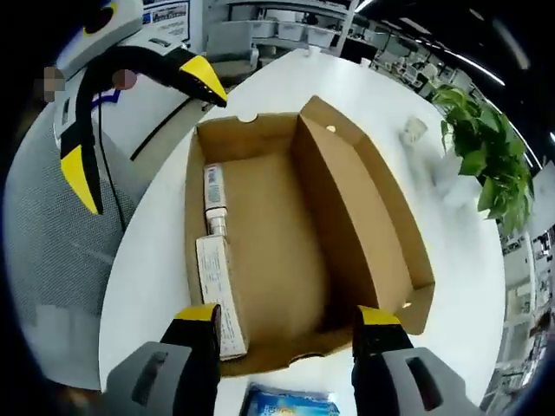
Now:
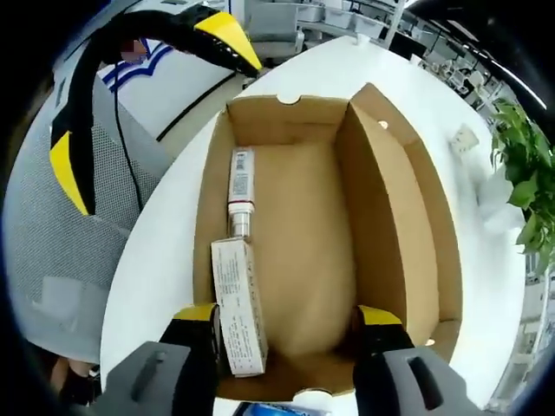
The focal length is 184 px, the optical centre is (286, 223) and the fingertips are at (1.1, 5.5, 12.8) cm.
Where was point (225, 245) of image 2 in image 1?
[208, 240]
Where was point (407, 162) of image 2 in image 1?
[358, 159]
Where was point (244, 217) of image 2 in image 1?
[220, 221]
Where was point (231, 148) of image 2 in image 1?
[203, 165]
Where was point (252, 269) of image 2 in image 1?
[230, 262]
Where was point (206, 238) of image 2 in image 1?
[191, 240]
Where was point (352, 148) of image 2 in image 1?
[305, 154]
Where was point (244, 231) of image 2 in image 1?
[222, 232]
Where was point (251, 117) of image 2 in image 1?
[217, 137]
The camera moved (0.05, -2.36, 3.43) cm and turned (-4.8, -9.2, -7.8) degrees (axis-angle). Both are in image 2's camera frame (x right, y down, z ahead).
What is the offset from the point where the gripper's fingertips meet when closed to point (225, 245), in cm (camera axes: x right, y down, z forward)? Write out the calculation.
In image 1: (208, 240)
Lens distortion: small
Corrected for the turn = (208, 240) rotated by (4.8, 9.2, 7.8) degrees = (240, 216)
Shift in y = 216 − 245 = -29 px
Pixels from centre = 216 − 223 = -7 px
Depth = (focal length × move down − pixels from centre × move ahead) / shift = (184 × (-2.36) − (-7) × 3.43) / (-29) = (-434.24 − (-24.01)) / (-29) = -410.23 / (-29) = 14.1 cm
Right of the camera ≈ -4.9 cm
Down from the camera ≈ 1.8 cm
From the fingertips = (right, down, depth) − fingertips = (-4.9, 1.8, 14.1) − (1.1, 5.5, 12.8) = (-6.0, -3.7, 1.3) cm
If I closed now, would that point be between the fingertips? no
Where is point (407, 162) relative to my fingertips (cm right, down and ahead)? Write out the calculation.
In image 1: (358, 159)
Lens distortion: too large to triangulate
Depth ≈ 23.5 cm
Right of the camera ≈ 19.1 cm
Down from the camera ≈ -9.7 cm
From the fingertips = (right, down, depth) − fingertips = (19.1, -9.7, 23.5) − (1.1, 5.5, 12.8) = (18.0, -15.2, 10.7) cm
If I closed now, would that point be between the fingertips? no
